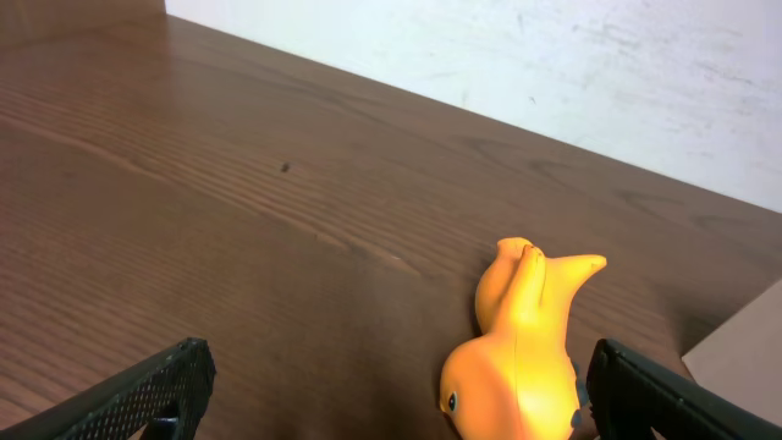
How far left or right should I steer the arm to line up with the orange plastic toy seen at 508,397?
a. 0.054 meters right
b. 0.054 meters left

a.

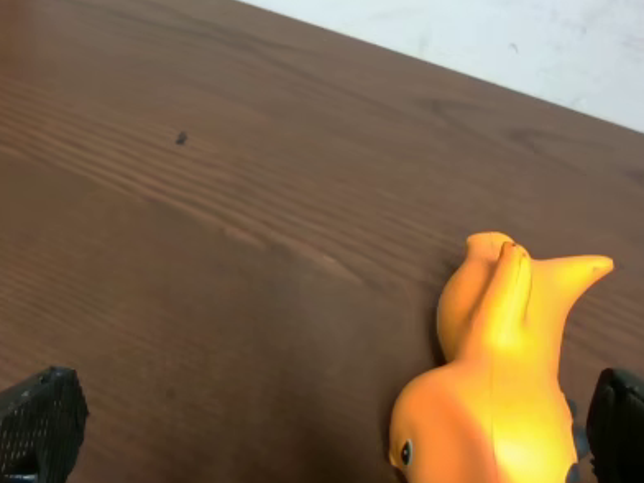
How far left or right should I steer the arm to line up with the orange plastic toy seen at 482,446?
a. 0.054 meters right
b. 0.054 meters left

a.

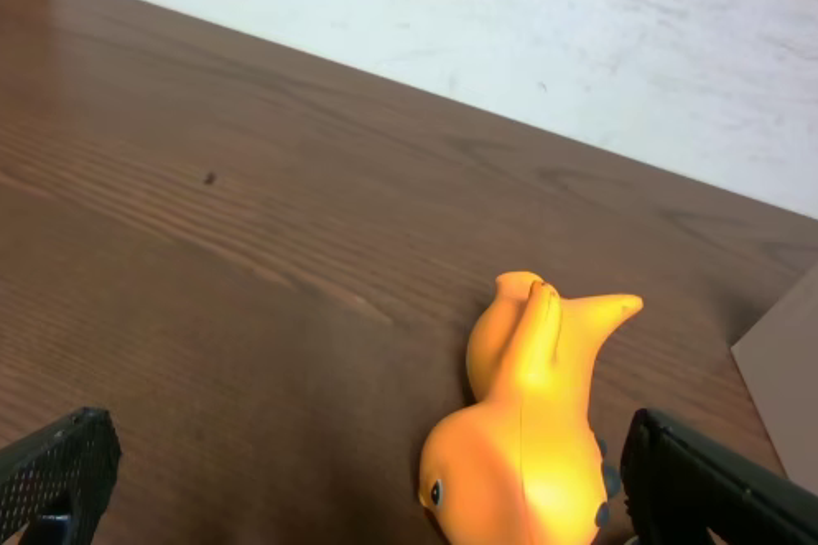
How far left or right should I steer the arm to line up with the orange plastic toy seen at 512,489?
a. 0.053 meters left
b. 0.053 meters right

b.

